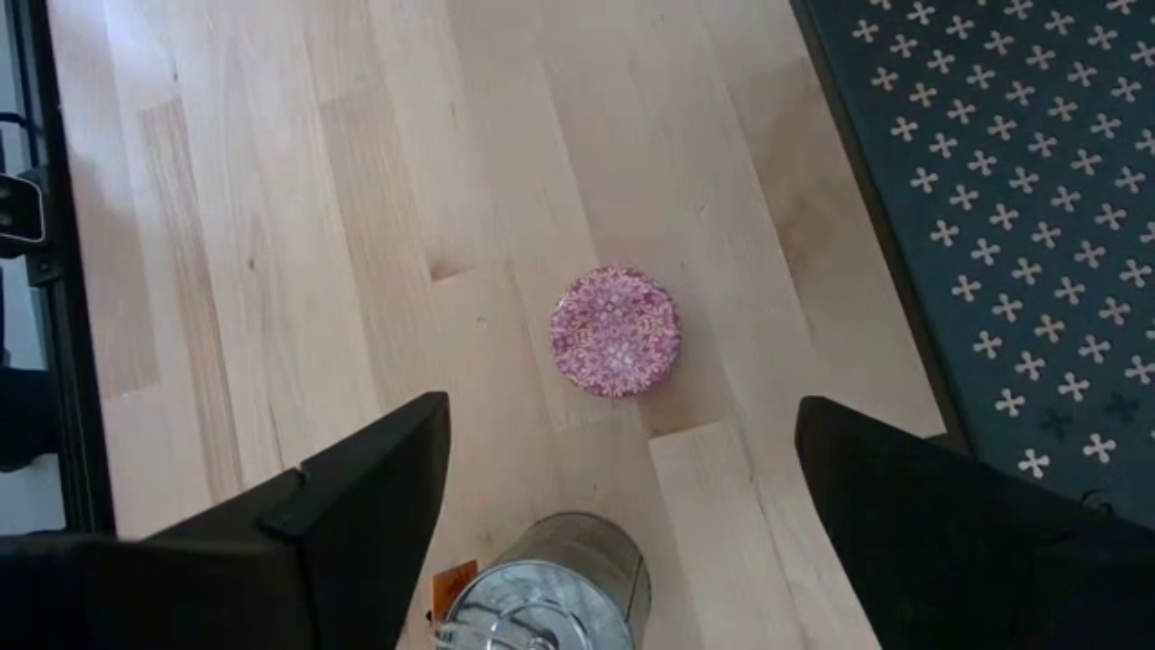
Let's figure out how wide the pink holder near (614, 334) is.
around 60 mm
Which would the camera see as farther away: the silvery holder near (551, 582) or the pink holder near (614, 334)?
the pink holder
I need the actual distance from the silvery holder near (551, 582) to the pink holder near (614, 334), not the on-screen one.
around 110 mm
